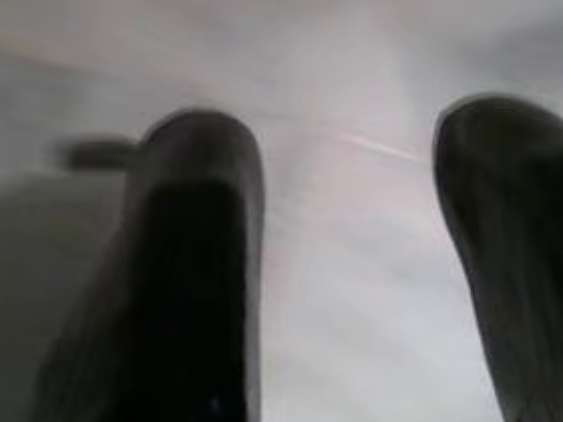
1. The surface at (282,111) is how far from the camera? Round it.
It's about 63 centimeters away.
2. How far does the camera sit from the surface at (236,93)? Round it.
The camera is 62 centimeters from the surface at (236,93).
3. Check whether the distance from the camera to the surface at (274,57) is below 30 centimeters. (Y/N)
N.
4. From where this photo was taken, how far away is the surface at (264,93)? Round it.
It's 63 centimeters away.
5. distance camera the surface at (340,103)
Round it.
It's 63 centimeters away.
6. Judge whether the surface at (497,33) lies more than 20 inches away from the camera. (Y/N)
Y.
